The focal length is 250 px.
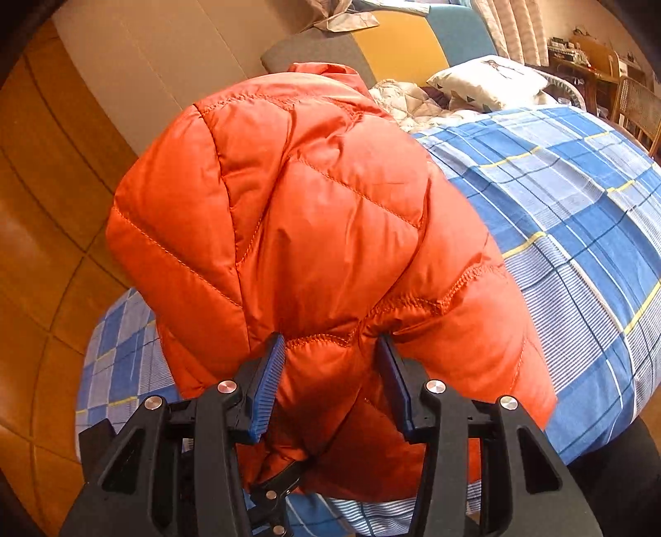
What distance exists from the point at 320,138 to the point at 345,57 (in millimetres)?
1078

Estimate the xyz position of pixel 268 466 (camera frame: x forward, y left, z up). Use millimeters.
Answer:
(122, 39, -116)

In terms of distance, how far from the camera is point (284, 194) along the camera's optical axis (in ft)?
0.33

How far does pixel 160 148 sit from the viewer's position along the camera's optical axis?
86 mm

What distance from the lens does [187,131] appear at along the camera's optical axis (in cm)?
8.8

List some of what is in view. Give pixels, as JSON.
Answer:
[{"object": "blue plaid bedsheet", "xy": [570, 198]}]

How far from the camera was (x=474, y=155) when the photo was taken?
1.174 ft

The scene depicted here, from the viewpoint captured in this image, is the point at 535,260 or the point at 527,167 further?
the point at 527,167

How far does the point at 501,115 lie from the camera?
1.315 ft

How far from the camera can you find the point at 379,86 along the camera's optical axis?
2.644ft

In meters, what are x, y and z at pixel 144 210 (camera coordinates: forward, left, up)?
(0.086, 0.080, 0.028)

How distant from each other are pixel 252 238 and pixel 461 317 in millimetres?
94

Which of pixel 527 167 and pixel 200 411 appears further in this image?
pixel 527 167

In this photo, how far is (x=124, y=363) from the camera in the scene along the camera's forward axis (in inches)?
15.82

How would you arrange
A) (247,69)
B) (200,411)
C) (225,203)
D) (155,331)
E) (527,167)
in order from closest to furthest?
1. (200,411)
2. (225,203)
3. (527,167)
4. (155,331)
5. (247,69)

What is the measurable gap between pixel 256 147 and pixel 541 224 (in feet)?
1.08

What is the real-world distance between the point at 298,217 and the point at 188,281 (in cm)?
5.4

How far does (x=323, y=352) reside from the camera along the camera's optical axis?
0.11 metres
